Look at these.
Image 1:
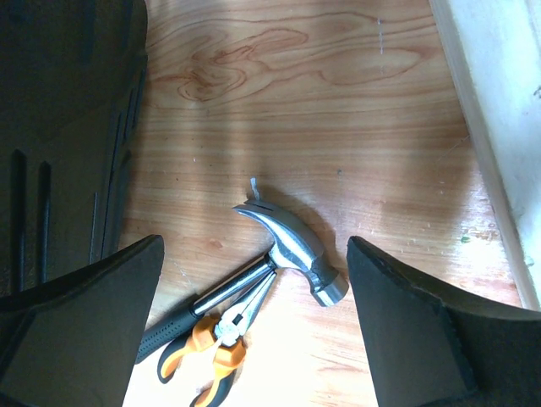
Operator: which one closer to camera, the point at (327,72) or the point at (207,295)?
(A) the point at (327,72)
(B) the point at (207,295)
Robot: (A) the point at (327,72)
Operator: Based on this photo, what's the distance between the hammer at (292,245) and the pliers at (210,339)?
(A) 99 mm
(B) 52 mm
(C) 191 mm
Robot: (A) 99 mm
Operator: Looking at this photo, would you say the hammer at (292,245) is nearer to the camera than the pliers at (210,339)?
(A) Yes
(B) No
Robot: (A) Yes
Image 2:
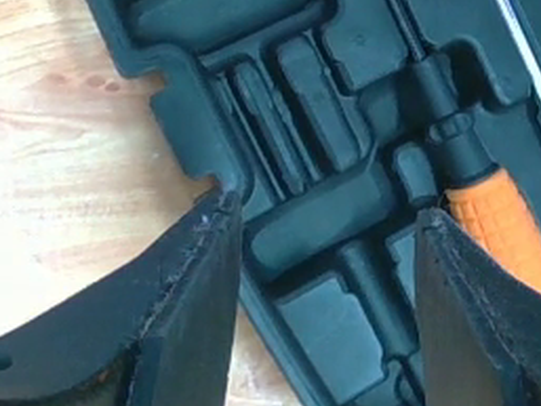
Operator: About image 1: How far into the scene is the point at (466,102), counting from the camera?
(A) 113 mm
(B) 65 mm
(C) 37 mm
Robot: (A) 113 mm
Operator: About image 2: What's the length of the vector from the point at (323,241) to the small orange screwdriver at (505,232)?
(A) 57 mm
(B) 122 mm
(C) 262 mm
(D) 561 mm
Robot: (A) 57 mm
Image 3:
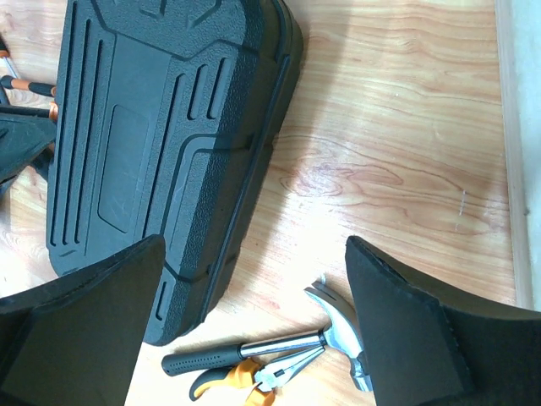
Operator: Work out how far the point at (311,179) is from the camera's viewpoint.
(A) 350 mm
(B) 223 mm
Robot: (B) 223 mm
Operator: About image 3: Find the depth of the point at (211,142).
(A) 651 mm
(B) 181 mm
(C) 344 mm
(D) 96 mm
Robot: (B) 181 mm
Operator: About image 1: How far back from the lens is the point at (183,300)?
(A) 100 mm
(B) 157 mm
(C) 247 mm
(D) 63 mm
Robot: (C) 247 mm
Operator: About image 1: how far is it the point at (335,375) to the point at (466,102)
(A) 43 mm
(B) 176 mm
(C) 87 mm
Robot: (B) 176 mm
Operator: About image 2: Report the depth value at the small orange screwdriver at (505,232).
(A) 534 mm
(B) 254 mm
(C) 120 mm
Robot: (B) 254 mm
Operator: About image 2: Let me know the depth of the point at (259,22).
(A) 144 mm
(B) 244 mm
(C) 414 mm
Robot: (B) 244 mm
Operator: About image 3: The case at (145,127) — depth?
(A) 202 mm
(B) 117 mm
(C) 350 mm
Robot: (A) 202 mm
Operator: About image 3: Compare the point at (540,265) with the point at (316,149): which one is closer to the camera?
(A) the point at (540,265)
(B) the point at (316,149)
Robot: (A) the point at (540,265)
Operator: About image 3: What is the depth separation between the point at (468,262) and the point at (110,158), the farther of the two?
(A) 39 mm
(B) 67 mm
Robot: (A) 39 mm
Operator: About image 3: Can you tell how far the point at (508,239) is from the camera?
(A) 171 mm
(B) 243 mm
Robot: (A) 171 mm
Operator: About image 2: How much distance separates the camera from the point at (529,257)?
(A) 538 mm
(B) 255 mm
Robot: (B) 255 mm
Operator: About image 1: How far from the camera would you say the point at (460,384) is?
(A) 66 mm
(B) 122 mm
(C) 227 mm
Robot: (A) 66 mm
